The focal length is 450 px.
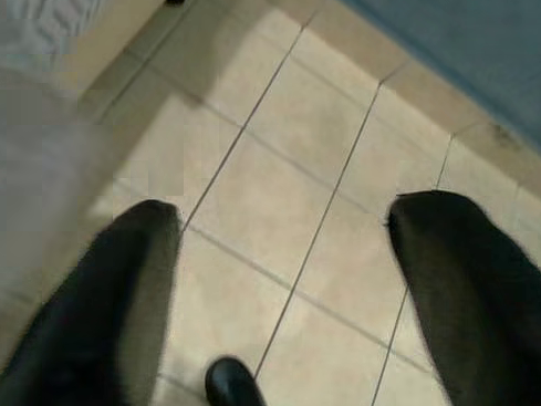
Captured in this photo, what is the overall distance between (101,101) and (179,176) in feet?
0.532

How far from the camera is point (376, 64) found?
0.840 metres

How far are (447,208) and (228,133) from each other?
26.33 inches

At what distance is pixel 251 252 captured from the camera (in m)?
0.705

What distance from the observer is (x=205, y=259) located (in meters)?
0.671

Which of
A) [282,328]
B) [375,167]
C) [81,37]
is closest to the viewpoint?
[81,37]

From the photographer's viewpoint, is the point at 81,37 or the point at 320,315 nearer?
the point at 81,37

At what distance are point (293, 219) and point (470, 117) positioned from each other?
420 mm

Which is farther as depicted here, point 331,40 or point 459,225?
point 331,40

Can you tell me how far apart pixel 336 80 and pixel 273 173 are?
0.247m

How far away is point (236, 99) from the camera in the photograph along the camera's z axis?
75.9 centimetres

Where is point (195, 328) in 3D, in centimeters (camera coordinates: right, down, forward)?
(-10.8, 17.7, 64.2)

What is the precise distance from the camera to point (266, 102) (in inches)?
30.73

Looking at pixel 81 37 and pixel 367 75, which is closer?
pixel 81 37

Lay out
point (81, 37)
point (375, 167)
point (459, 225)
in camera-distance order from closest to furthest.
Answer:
point (459, 225), point (81, 37), point (375, 167)

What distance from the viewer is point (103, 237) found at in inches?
3.08

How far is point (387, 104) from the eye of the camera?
2.926 feet

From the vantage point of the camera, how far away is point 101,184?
24.60 inches

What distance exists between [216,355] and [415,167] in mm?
519

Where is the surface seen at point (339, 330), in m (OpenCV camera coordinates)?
(0.110, 0.205, 0.738)

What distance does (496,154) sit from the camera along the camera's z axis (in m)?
0.917

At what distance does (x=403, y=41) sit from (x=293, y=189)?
1.090ft

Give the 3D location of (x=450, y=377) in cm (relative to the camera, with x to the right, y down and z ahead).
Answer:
(3.1, 3.1, 8.0)
